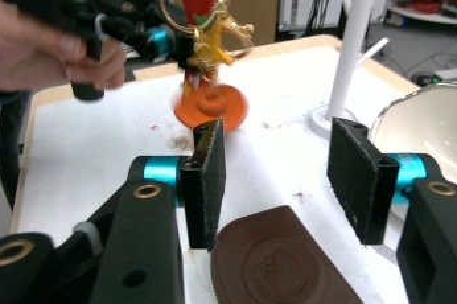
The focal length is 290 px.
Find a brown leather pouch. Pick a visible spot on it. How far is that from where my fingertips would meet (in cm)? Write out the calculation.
Where the fingertips would meet: pixel (277, 175), depth ≈ 11.2 cm
Brown leather pouch: pixel (276, 279), depth ≈ 20.5 cm
Ahead = object depth - fingertip depth = 20.5 - 11.2 = 9.3 cm
Right of the fingertips ≈ 0.7 cm
Down from the fingertips ≈ 8.0 cm
Straight-line distance = sqrt(ahead^2 + right^2 + down^2) = sqrt(9.3^2 + 0.7^2 + 8.0^2) = 12.3 cm
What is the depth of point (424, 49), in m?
2.17
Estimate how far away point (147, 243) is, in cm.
5.7
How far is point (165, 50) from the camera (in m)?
0.18
